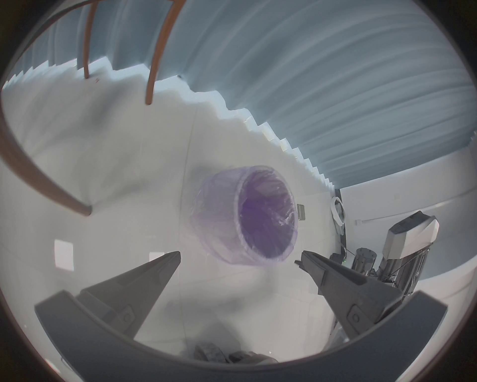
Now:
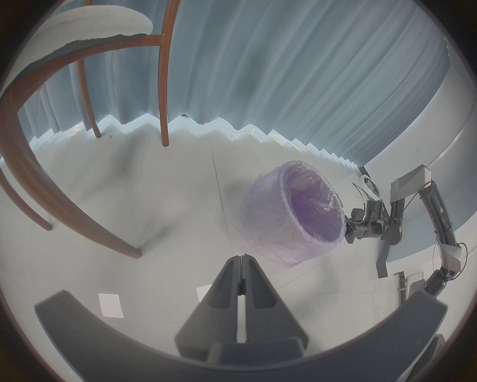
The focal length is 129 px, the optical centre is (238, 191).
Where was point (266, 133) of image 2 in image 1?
[257, 123]
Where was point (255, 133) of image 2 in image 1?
[247, 119]
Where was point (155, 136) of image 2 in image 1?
[141, 91]
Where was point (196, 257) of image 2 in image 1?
[143, 228]
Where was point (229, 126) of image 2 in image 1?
[222, 103]
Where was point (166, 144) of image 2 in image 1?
[149, 102]
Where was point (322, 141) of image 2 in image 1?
[310, 151]
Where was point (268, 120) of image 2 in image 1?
[264, 111]
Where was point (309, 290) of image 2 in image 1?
[245, 287]
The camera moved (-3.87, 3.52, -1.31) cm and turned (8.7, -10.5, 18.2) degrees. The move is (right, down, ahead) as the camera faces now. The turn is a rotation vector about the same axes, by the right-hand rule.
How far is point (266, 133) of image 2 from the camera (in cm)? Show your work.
In image 1: (257, 123)
Lens distortion: small
Corrected for the turn = (257, 123) rotated by (-8.7, 10.5, -18.2) degrees = (261, 139)
Disparity in y = 139 − 133 = 6 px, too small to triangulate
Depth ≈ 75.9 cm
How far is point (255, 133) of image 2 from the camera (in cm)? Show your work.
In image 1: (247, 119)
Lens distortion: too large to triangulate
Depth ≈ 78.5 cm
